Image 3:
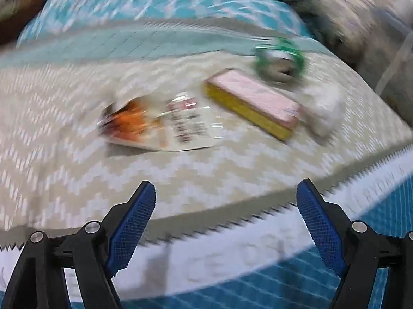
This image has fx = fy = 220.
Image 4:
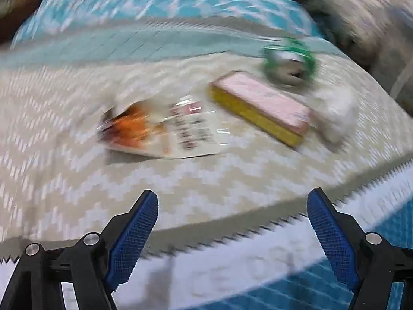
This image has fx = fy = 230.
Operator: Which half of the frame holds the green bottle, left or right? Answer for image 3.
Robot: right
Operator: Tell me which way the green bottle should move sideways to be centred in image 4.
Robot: left
